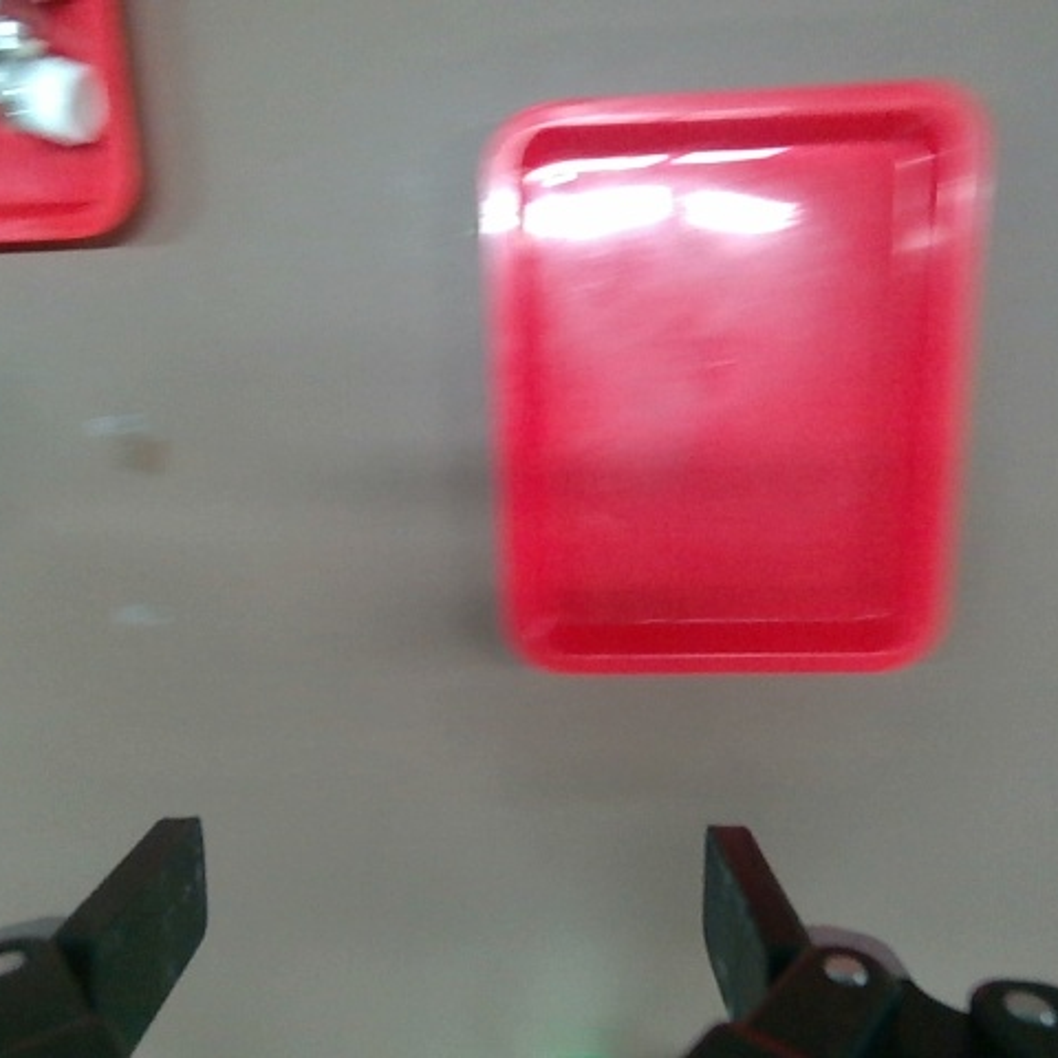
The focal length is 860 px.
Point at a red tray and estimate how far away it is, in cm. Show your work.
Position in the image: (730, 276)
Edges: (732, 93), (741, 668)
Apparent span = √((741 - 732)² + (668 - 93)²) = 575 px
Real span ≈ 33.0 cm
Distance = focal length · real span / apparent span = 860 · 33.0 / 575 = 49.4 cm
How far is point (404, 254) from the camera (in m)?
0.51
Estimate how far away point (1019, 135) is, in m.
0.47
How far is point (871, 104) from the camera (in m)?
0.45
